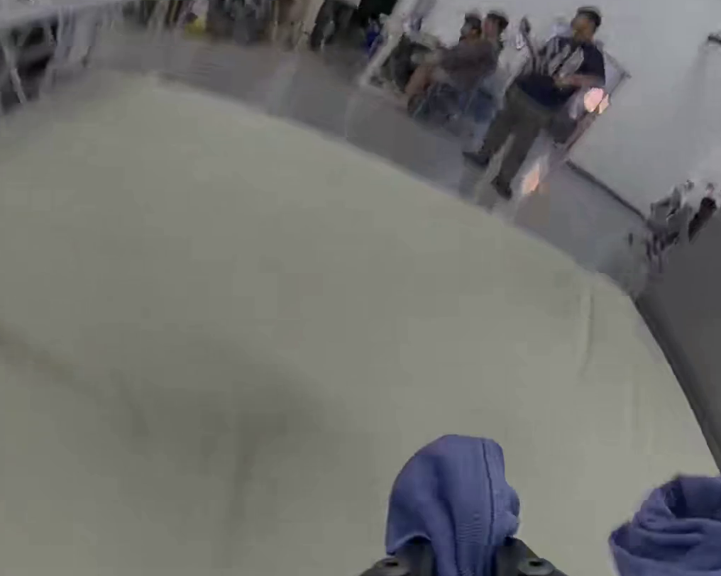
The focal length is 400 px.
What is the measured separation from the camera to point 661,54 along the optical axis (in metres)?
4.979

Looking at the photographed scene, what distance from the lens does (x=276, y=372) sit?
1.623 feet

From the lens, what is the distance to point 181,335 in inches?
19.06

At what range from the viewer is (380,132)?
10.411 feet

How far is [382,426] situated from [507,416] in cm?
22.0

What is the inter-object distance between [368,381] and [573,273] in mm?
923

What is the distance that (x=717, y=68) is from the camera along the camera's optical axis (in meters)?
4.719

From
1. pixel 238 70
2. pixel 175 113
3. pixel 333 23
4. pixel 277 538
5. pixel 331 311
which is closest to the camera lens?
pixel 277 538

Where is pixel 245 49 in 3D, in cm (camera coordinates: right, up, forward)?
(-129.9, 249.0, 377.3)

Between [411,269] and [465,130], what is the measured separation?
4436 mm

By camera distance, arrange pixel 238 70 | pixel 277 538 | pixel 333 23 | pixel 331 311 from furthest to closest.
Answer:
pixel 333 23 > pixel 238 70 > pixel 331 311 > pixel 277 538

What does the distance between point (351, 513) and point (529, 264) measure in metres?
0.870

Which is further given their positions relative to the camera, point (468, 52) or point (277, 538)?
point (468, 52)

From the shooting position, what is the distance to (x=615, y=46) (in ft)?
16.907

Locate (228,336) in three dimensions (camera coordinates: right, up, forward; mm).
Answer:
(-172, -56, 508)

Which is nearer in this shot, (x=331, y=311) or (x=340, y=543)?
(x=340, y=543)

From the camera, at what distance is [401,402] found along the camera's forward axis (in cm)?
52.6

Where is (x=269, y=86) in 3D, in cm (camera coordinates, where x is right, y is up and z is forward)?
(-79.3, 162.2, 304.9)

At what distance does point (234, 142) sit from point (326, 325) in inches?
22.82

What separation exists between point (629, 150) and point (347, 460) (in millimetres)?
7981

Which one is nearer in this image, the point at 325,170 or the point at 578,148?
the point at 325,170

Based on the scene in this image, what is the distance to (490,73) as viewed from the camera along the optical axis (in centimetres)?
355.0

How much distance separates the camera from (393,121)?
359.9 cm
